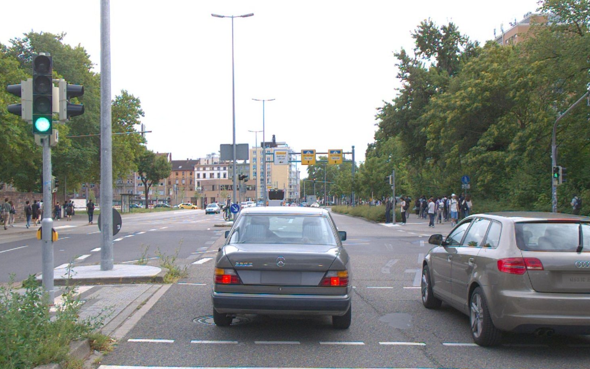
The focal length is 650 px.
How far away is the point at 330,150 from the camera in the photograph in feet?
256

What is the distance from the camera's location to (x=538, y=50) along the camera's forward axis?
40.3 meters

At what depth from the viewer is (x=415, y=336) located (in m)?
7.53

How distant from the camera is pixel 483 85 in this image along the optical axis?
4515 cm

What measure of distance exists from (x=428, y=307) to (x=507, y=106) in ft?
131

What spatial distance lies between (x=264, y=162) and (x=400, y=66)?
1787cm

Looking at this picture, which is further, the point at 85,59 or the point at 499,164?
the point at 85,59

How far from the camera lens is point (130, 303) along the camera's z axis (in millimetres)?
9315

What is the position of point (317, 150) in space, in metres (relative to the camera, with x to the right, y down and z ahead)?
(2.64, -3.89, 77.75)

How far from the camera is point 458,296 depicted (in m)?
8.18

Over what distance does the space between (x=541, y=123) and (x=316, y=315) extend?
3975cm

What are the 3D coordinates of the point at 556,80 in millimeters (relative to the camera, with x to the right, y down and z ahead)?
(16187, -6101, 40528)

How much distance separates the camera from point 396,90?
72661mm

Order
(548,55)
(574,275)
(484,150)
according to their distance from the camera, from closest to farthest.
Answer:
(574,275) → (548,55) → (484,150)

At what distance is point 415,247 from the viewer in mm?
21263

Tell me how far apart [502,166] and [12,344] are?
1651 inches

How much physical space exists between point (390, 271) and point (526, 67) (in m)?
36.5

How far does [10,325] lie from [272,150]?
72.1 m

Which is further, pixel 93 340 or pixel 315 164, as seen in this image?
pixel 315 164

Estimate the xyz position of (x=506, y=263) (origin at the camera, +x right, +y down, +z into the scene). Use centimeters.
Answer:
(220, 78, 675)

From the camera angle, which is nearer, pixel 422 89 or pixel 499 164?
pixel 499 164

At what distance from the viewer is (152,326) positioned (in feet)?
25.6

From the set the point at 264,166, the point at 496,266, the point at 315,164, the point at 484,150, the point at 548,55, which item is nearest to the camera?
the point at 496,266
